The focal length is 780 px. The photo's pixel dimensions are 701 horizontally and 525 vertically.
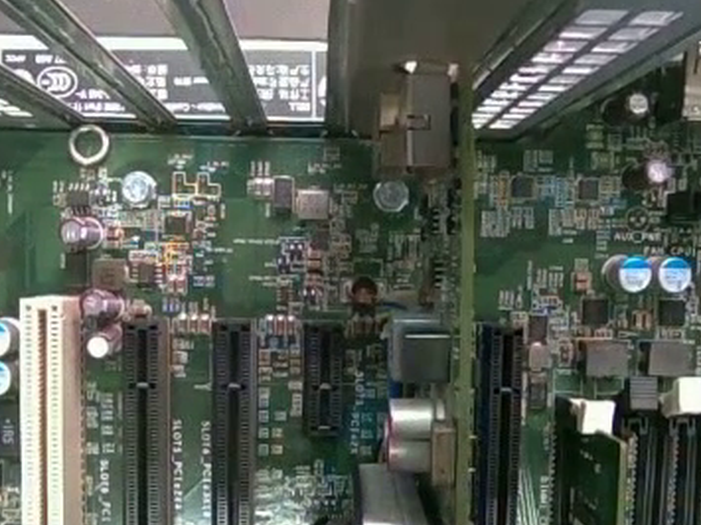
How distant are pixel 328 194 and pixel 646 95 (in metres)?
0.074

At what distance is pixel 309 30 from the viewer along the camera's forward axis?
0.109 metres

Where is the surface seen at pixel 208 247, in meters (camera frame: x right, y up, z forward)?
(-0.033, 0.003, 0.181)

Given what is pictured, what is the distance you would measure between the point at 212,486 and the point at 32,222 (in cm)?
7.4

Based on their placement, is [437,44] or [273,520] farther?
[273,520]

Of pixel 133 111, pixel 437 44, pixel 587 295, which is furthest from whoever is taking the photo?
pixel 587 295

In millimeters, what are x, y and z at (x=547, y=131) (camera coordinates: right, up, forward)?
(46, 31, 184)

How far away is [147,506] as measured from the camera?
0.178 m

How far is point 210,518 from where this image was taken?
0.180 m

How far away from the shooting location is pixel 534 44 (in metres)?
0.104

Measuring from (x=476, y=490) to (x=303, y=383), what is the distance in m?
0.048

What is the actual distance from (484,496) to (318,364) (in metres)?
0.049

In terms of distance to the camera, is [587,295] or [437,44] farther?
[587,295]

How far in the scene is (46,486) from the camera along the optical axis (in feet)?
0.553

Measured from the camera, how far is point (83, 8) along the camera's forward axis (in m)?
0.099

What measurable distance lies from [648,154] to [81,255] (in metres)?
0.135

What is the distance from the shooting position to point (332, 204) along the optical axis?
0.182 m

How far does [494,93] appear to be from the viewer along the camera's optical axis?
13.4 cm

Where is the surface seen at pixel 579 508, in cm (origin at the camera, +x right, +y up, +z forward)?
(5.2, -5.6, 17.3)

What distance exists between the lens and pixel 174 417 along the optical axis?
180 mm

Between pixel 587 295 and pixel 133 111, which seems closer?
pixel 133 111

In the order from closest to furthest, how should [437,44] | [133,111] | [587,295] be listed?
[437,44] < [133,111] < [587,295]

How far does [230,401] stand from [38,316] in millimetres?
46
